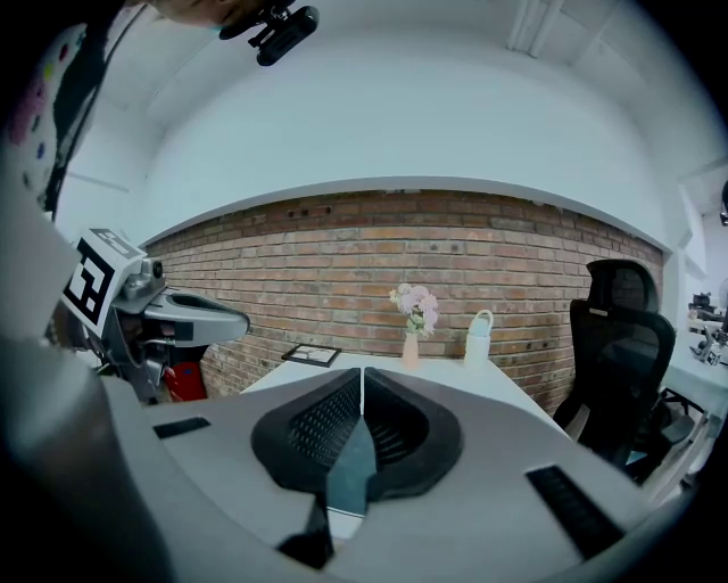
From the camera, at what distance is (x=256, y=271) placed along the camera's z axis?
0.794 meters

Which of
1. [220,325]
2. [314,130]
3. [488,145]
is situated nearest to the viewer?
[220,325]

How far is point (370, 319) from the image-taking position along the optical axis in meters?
0.695

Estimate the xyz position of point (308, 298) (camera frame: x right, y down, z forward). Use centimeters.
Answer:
(-24.8, 5.6, 74.2)

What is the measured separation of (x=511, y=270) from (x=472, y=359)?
401 millimetres

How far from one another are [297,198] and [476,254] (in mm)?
833

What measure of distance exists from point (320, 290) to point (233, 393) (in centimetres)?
97.3

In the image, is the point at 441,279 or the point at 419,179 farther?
the point at 441,279

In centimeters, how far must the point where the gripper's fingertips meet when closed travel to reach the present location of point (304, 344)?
72.8

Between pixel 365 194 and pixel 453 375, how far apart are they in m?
0.776

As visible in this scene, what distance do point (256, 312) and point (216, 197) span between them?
2.109 feet

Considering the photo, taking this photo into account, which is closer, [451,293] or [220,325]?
[220,325]

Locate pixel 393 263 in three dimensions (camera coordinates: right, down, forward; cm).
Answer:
(11.2, -9.0, 67.5)

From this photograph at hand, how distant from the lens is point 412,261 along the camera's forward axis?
662 millimetres

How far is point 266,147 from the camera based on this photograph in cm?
60.7

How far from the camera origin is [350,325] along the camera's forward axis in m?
0.710

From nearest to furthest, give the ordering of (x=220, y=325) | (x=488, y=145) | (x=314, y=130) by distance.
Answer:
(x=220, y=325) < (x=488, y=145) < (x=314, y=130)

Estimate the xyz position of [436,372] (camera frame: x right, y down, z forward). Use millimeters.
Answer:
(247, 299, 533)

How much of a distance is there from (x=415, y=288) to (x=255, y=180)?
811 mm

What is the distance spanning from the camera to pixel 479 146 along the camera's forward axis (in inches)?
18.45

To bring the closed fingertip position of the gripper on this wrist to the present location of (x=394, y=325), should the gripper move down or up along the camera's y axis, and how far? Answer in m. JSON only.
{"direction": "down", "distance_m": 0.103}

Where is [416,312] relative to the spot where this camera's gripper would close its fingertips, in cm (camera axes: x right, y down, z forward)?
(16.0, 2.4, 38.4)

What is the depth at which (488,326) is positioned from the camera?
50.2cm

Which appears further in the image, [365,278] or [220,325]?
[365,278]

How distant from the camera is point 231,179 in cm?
64.8

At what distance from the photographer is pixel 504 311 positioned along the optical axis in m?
0.596

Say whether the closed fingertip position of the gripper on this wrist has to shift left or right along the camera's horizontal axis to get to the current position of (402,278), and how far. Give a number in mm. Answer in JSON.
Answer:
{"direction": "right", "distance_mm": 155}
